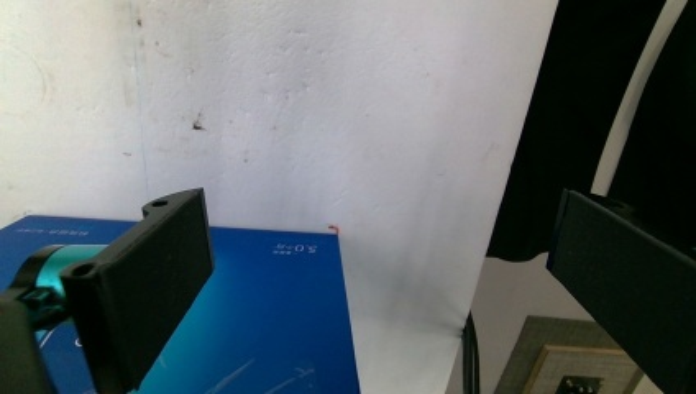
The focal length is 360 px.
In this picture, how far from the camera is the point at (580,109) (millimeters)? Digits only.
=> 345
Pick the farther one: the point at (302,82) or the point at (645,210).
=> point at (645,210)
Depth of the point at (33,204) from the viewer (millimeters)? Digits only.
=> 270
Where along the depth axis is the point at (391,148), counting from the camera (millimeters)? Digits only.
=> 286
